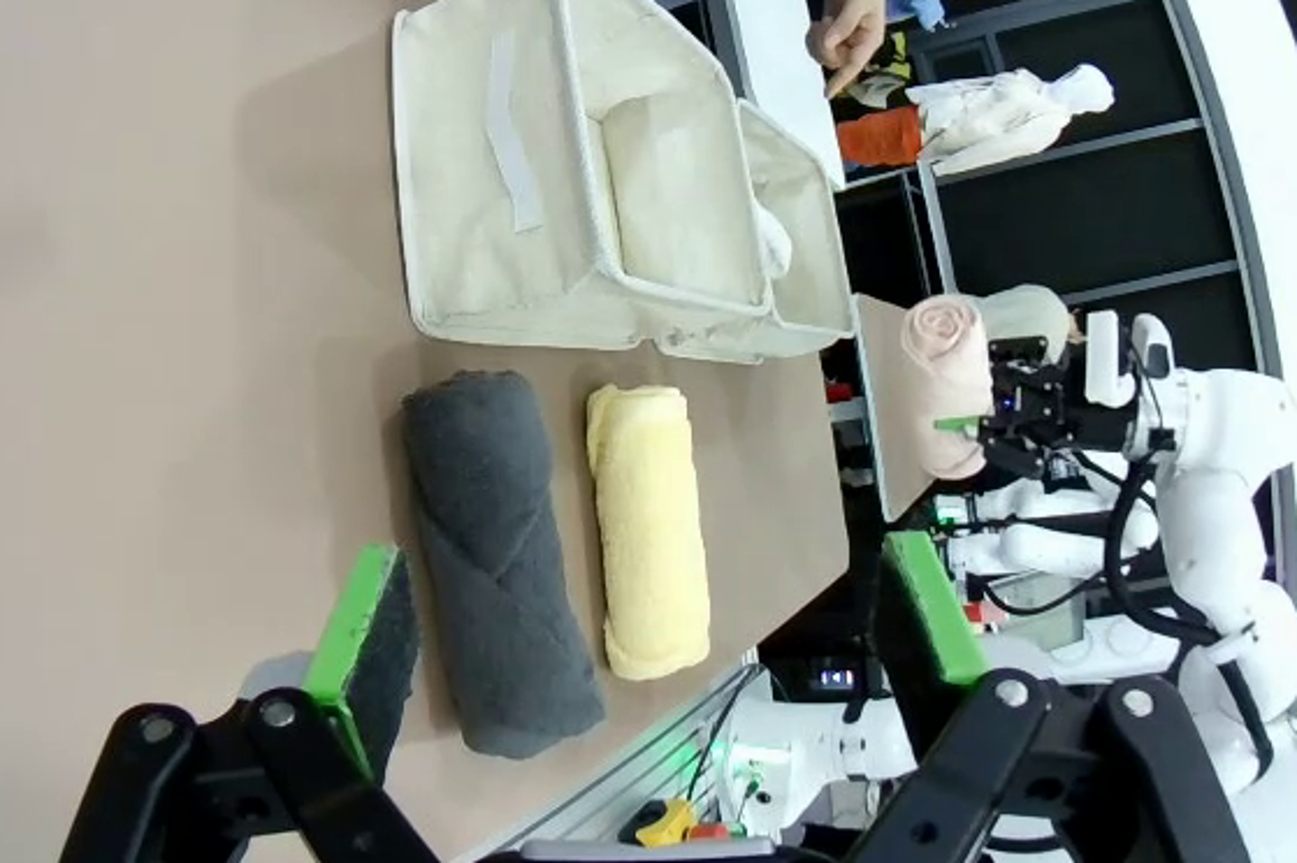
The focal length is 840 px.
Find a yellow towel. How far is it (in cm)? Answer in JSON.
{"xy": [639, 439], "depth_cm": 59.5}
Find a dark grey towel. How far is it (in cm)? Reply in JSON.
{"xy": [513, 650], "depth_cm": 41.0}
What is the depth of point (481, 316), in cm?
48.6
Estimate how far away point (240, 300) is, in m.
0.38
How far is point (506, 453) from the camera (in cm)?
43.6
